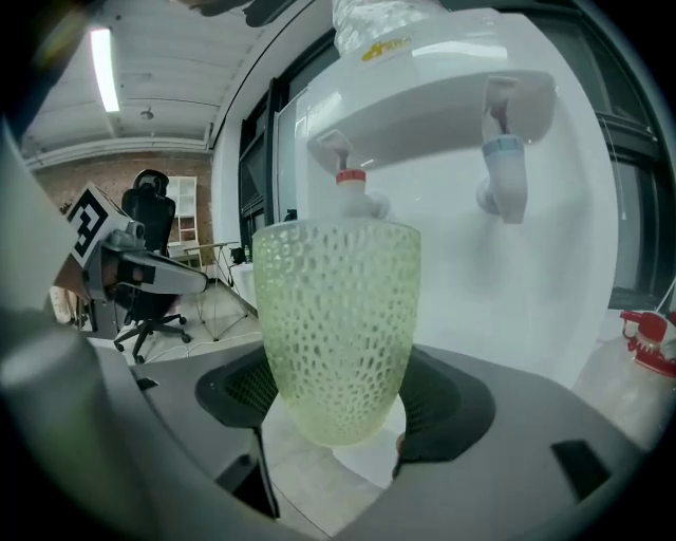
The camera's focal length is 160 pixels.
proximity winner point (x=271, y=196) vs the cup at (x=338, y=328) ... The cup at (x=338, y=328).
depth separation point (x=452, y=216) to point (x=219, y=235) ... 194.6 cm.
camera depth of point (x=195, y=244) ... 231.5 cm.
distance camera to point (x=433, y=247) ... 13.3 cm.
3D dist point (x=271, y=196) to the cup at (x=338, y=328) ... 165.5 cm.
farther from camera (point (x=252, y=197) vs point (x=455, y=261)) ... Point (x=252, y=197).
estimated 3D distance, point (x=455, y=261) to point (x=433, y=247) ... 2.3 cm.
